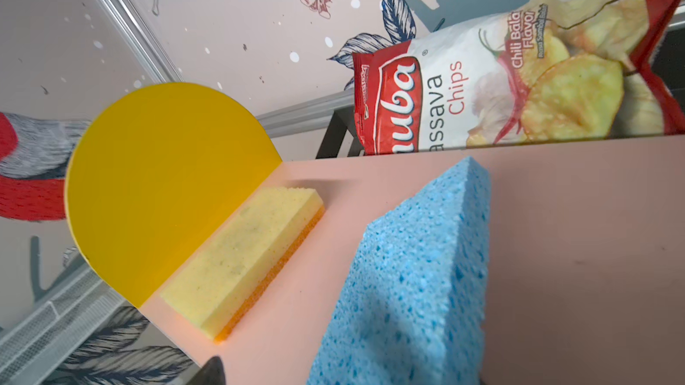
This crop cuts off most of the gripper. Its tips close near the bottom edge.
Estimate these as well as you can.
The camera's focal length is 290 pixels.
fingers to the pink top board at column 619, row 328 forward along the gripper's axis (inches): 0.5
